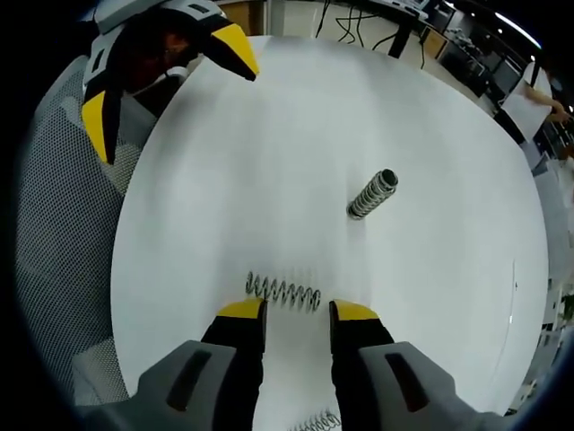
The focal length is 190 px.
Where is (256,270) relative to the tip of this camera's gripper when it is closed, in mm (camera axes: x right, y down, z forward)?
(-30, -25, 7)

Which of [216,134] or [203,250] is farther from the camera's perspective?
[216,134]

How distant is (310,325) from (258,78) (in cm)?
27.8

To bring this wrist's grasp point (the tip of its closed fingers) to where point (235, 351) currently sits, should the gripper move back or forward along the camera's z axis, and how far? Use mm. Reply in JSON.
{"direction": "back", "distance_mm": 67}

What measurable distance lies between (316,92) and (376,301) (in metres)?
0.231

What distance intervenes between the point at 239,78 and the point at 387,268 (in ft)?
0.916

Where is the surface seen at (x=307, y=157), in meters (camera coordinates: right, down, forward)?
(0.012, -0.055, 0.162)

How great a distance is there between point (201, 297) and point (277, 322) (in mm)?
60

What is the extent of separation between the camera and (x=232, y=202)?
0.480 feet

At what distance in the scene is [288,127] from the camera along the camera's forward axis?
0.562ft

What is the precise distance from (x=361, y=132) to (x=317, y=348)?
205 mm

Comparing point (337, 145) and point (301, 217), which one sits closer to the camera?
point (301, 217)

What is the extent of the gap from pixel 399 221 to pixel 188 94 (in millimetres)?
292

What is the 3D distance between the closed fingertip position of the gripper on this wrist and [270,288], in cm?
2.4

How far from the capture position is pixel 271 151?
162 millimetres

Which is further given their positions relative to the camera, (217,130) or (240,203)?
(217,130)

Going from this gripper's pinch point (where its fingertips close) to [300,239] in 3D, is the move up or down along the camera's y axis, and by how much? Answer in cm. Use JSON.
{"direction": "up", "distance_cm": 4.7}

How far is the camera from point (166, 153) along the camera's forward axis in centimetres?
15.8

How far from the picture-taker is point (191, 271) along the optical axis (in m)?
0.129

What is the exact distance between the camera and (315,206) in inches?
5.88

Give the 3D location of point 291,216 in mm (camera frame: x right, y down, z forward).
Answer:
(-1, -2, 146)

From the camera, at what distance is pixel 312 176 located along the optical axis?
0.157 meters

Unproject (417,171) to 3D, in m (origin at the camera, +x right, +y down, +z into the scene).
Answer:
(0.134, -0.052, 0.169)

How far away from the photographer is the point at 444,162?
179mm

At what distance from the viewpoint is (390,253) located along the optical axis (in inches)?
5.58
